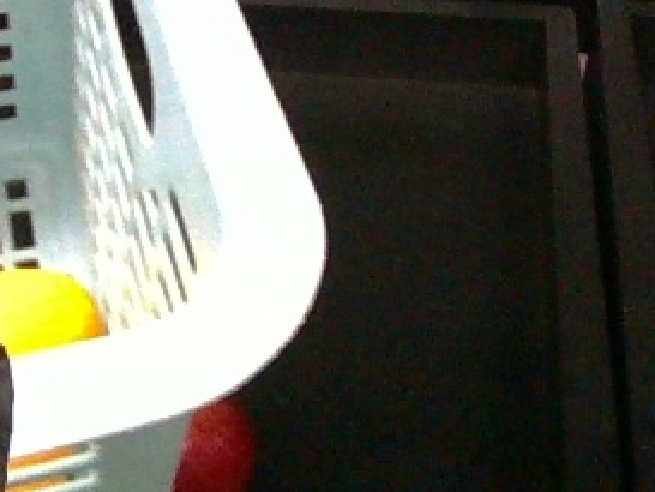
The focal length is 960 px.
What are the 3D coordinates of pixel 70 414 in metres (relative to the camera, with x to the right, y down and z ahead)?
(-0.039, 0.026, 0.148)

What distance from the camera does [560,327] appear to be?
54.4cm

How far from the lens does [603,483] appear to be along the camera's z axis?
1.524 ft

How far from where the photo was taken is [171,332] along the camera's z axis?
0.159 m

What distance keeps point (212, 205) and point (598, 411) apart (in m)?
0.365

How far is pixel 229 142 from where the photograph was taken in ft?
0.624

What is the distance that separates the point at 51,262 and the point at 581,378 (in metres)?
0.282

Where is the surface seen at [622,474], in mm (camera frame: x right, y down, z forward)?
(146, 112, 482)

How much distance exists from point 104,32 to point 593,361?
1.103 feet

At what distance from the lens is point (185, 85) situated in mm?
201

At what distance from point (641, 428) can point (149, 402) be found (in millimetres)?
388

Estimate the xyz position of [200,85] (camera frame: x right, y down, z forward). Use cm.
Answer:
(-2.7, -3.4, 20.2)

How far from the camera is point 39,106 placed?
1.350 feet

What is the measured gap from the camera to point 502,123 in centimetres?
79.8

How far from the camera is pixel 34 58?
39.5cm

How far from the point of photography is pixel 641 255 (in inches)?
23.03

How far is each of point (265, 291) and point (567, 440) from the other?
1.166 ft
